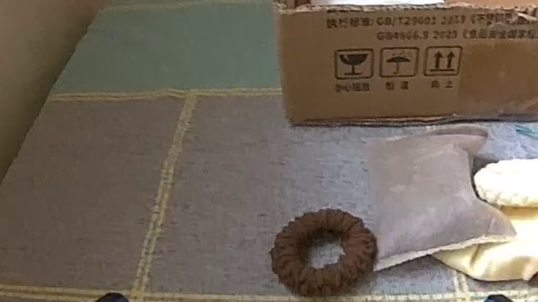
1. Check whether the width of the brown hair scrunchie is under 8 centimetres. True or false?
true
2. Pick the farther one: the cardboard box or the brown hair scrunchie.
the cardboard box
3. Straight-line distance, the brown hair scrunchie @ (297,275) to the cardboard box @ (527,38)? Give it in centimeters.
17.6 centimetres
